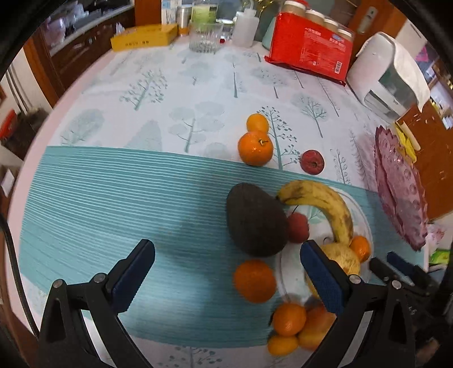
**Question:** Laying a cloth over one half of the frame, left or right, which half leaves the banana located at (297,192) uncovered?
1: left
2: right
**Answer:** 1

**Question:** Would turning the camera right swing it toward or away from the banana?
1: away from
2: toward
**Answer:** 2

